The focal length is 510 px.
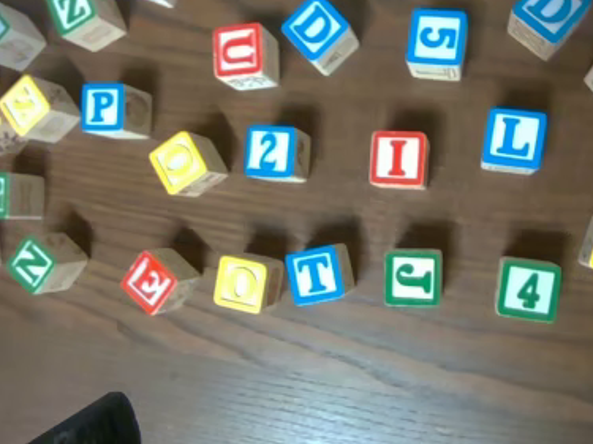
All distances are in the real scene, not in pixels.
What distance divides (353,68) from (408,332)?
16.7 cm

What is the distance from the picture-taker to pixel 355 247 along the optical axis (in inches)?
12.54

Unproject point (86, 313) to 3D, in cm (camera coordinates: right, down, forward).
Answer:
(-14.6, 6.5, 38.2)

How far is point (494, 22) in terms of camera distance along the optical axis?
0.958 feet

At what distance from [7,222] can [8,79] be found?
0.339 ft

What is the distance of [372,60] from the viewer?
315 millimetres

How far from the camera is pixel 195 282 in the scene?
34.6 cm

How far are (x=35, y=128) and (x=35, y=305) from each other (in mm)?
127

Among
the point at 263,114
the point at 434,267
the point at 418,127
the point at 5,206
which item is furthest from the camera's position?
the point at 5,206

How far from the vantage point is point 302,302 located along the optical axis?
297mm

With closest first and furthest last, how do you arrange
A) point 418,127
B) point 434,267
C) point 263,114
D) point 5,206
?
point 434,267, point 418,127, point 263,114, point 5,206

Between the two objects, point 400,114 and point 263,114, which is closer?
point 400,114

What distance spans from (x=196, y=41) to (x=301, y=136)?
4.18 inches

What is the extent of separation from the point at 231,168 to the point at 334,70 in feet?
0.301

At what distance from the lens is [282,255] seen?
334 mm

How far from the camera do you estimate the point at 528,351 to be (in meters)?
0.284

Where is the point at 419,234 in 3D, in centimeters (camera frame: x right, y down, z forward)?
(7.5, 0.8, 30.5)

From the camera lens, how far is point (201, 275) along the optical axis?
35.2 cm

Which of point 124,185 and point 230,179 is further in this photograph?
point 124,185

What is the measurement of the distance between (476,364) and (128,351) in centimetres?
23.5

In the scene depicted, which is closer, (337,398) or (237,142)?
(337,398)

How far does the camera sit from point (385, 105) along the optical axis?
1.027 ft

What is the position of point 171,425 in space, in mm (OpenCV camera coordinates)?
(-84, 139, 359)
